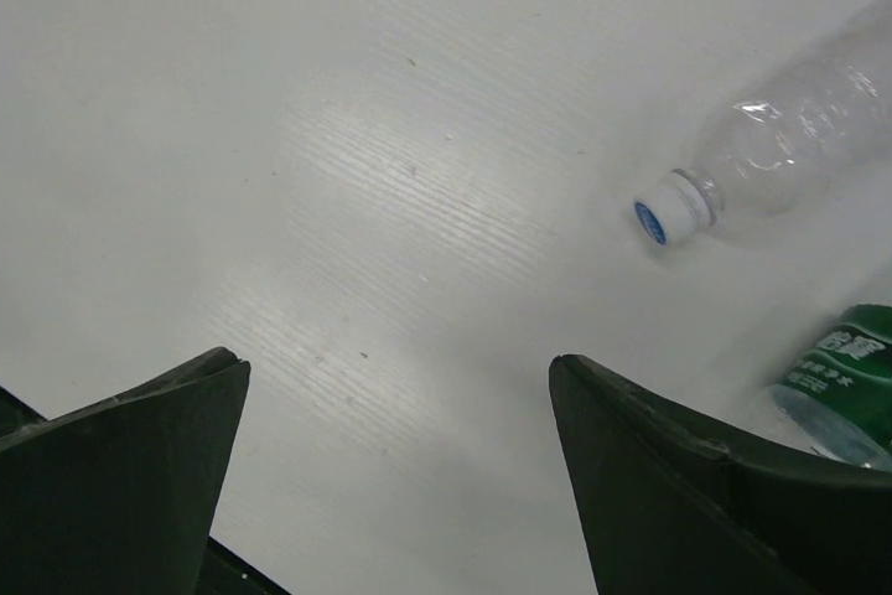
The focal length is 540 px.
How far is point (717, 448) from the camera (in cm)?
8.1
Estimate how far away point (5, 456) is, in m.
0.07
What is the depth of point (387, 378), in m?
0.31
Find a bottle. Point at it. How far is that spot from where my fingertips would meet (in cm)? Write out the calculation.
Where the fingertips would meet: at (395, 361), depth ≈ 14.9 cm
Bottle: at (844, 104), depth ≈ 22.8 cm
Forward = object depth - fingertip depth = 22.8 - 14.9 = 7.9 cm
Right of the fingertips ≈ 19.2 cm
Down from the fingertips ≈ -10.1 cm
Distance = √(forward² + right² + down²) = √(7.9² + 19.2² + (-10.1)²) = 23.1 cm
